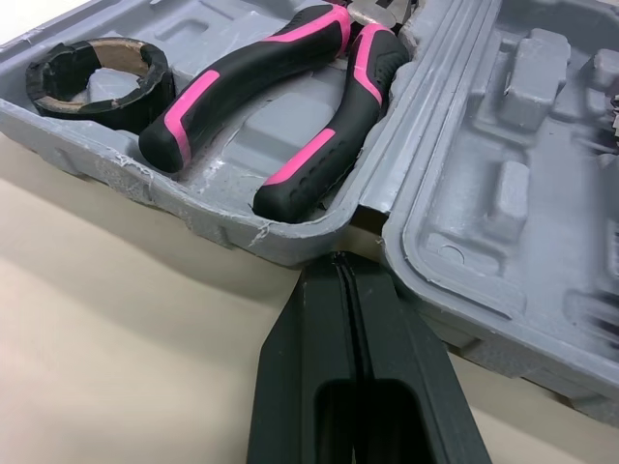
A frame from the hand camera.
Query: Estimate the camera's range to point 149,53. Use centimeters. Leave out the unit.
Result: 12
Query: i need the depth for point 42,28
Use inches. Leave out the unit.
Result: 5
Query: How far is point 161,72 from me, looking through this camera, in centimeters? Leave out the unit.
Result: 12
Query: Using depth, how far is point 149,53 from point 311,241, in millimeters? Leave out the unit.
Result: 92
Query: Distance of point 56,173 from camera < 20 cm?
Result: yes
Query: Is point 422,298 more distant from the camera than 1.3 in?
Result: yes
